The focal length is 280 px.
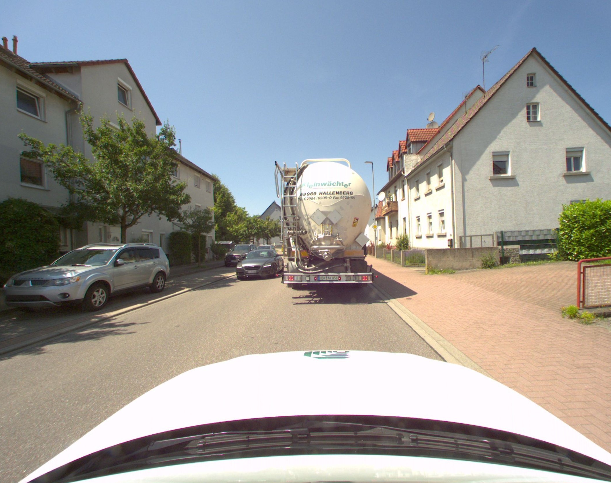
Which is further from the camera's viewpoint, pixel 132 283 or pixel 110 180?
pixel 110 180

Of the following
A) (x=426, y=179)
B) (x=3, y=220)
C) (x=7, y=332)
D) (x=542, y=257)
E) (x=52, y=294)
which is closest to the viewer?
(x=7, y=332)

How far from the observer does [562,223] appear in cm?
1105

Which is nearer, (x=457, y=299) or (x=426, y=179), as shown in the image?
(x=457, y=299)

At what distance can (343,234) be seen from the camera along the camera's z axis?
23.5 feet

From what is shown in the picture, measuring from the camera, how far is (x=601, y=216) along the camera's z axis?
960 cm

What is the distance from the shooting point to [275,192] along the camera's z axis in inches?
278

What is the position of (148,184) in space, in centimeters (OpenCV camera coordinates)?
(-626, -226, 1174)

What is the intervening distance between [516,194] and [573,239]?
495 cm

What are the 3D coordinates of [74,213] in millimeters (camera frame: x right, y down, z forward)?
(-8702, -1038, 11231)

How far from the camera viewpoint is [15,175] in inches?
452

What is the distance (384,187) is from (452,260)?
20832 mm

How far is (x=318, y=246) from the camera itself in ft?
22.3

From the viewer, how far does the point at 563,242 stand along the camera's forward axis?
433 inches

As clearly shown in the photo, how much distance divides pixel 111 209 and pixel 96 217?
44.4 inches

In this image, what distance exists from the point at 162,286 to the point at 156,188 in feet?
11.8

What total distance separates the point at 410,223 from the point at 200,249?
17.7m

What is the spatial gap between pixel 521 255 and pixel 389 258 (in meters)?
8.62

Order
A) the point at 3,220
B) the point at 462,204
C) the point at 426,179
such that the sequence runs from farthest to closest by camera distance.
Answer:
the point at 426,179 > the point at 462,204 > the point at 3,220

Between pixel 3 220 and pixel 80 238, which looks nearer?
pixel 3 220

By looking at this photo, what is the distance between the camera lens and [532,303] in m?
5.54

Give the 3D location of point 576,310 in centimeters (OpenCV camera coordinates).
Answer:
(461, 116, 449)

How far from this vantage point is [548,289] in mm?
6638
